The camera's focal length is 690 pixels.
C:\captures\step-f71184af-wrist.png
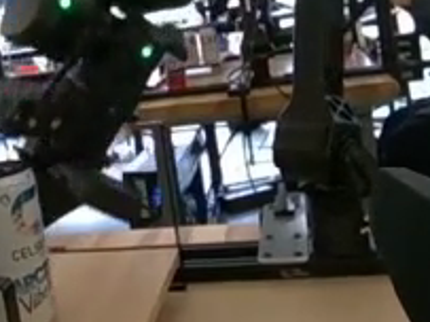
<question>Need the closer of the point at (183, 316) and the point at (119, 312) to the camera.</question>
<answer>The point at (119, 312).</answer>
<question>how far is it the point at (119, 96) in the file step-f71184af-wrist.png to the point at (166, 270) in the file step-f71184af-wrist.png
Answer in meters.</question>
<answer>0.231 m.</answer>
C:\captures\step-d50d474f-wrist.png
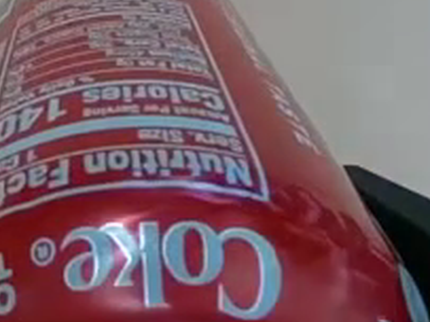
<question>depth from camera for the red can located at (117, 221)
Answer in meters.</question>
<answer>0.069 m.</answer>
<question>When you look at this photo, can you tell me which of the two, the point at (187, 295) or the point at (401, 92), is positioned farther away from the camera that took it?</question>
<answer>The point at (401, 92).</answer>
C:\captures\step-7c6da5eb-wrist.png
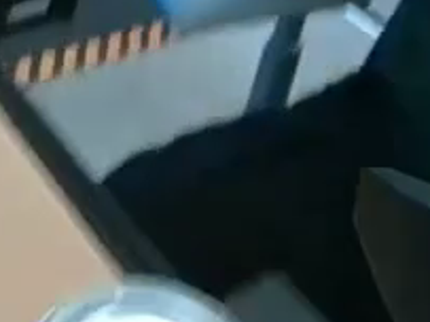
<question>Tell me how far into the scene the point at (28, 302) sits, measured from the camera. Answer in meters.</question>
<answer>0.289 m.</answer>
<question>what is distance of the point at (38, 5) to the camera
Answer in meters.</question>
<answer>0.694 m.</answer>
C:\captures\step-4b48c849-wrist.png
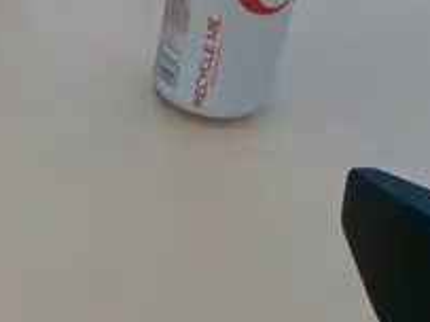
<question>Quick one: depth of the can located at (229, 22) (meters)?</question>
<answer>0.357 m.</answer>
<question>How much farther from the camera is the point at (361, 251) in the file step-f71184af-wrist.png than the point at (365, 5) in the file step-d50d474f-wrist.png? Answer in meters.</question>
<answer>0.458 m.</answer>
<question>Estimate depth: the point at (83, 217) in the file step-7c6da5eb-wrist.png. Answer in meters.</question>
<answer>0.329 m.</answer>
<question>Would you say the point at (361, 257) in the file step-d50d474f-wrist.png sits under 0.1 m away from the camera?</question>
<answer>Yes.</answer>
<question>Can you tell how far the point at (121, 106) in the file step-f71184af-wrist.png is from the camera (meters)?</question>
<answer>0.533 m.</answer>
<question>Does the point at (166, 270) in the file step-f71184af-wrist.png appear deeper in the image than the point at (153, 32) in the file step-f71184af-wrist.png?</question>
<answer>Yes.</answer>
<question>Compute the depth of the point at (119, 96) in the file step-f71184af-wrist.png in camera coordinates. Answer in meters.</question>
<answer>0.528 m.</answer>
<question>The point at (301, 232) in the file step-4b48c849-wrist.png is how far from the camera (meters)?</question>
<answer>0.343 m.</answer>
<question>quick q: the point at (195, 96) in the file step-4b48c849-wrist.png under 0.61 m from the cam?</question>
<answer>Yes.</answer>
